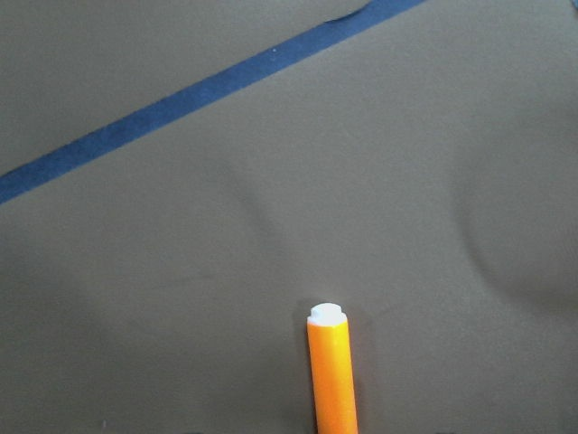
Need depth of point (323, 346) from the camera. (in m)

Its depth is about 0.161 meters.

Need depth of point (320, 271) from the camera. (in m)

0.172 meters, roughly.

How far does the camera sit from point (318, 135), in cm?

Depth: 17.2 centimeters.

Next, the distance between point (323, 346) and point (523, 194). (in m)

Roughly 0.107 meters.

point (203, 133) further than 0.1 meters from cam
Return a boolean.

true

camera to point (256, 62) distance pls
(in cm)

Point (256, 62) sits about 17.1 centimeters away.

